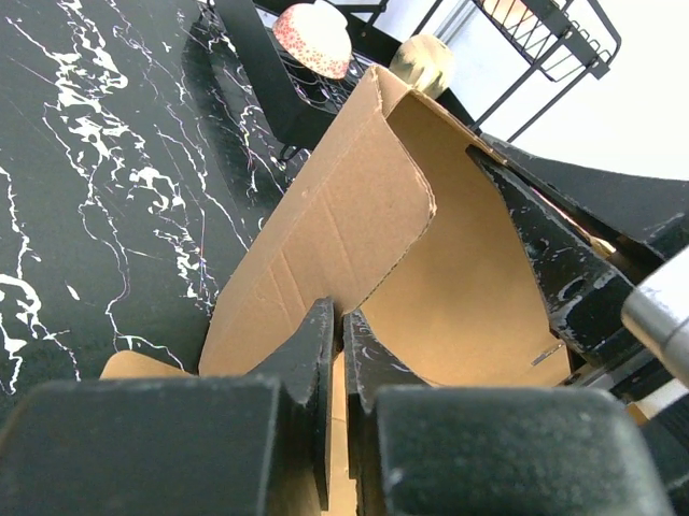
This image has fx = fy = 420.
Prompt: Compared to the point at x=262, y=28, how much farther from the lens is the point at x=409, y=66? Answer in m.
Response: 0.239

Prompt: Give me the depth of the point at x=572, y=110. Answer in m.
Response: 0.667

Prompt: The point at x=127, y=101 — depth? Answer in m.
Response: 0.349

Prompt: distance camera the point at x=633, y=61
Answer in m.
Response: 0.607

